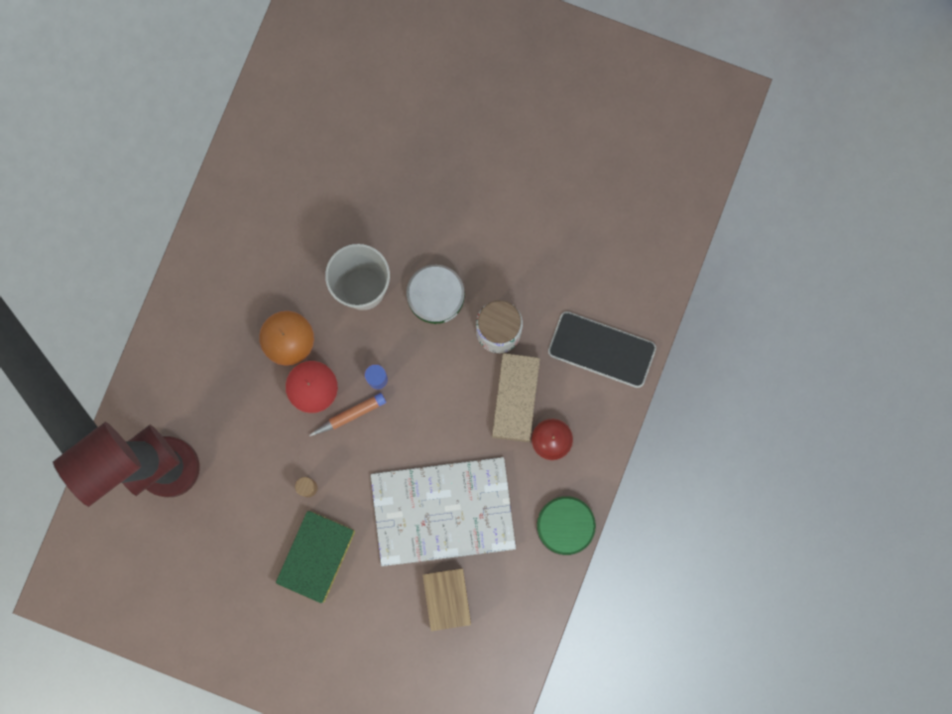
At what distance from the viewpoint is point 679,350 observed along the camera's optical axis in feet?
9.848

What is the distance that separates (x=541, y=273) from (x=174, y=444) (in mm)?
597

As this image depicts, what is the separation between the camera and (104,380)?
299.5 centimetres

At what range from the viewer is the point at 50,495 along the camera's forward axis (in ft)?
9.733

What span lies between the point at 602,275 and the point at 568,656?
94.4 centimetres

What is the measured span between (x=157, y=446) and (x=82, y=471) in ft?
1.081

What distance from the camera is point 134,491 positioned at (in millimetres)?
2047

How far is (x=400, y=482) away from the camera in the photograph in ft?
7.339

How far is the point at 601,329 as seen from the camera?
2.270 meters

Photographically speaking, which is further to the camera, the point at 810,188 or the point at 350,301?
the point at 810,188

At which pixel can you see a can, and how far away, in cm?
[565,526], 220.7 cm

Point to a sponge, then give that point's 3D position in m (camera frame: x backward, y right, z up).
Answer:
[315,556], at (-2.207, -0.231, -0.288)

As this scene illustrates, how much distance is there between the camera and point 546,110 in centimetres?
232.1

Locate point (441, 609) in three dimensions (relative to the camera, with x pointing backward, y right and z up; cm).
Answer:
(-218.0, -4.9, -35.9)

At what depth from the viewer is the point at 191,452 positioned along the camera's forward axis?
2222 mm

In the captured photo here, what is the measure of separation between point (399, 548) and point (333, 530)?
0.099m

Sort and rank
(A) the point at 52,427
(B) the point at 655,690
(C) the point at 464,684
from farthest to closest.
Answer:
(B) the point at 655,690 → (C) the point at 464,684 → (A) the point at 52,427

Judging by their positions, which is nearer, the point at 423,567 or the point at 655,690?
the point at 423,567

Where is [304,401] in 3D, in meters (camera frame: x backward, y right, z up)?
(-2.201, -0.246, -0.063)
